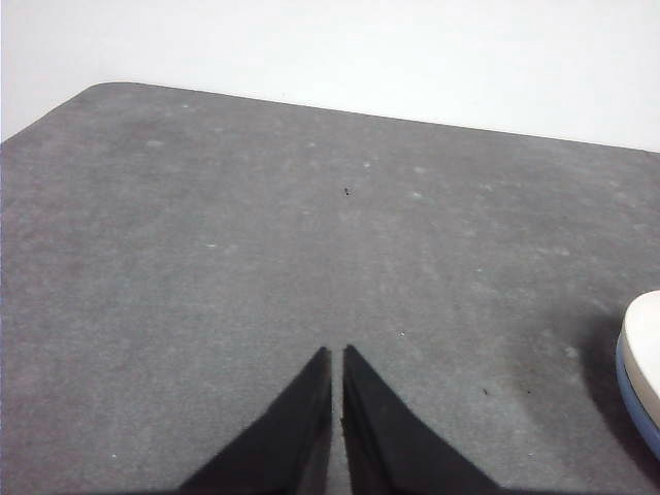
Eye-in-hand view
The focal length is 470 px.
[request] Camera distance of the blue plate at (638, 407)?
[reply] 249 mm
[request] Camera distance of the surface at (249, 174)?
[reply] 487 mm
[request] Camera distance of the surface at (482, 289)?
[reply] 371 mm
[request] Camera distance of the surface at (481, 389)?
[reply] 282 mm
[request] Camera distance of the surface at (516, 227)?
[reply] 473 mm
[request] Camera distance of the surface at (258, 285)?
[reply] 335 mm
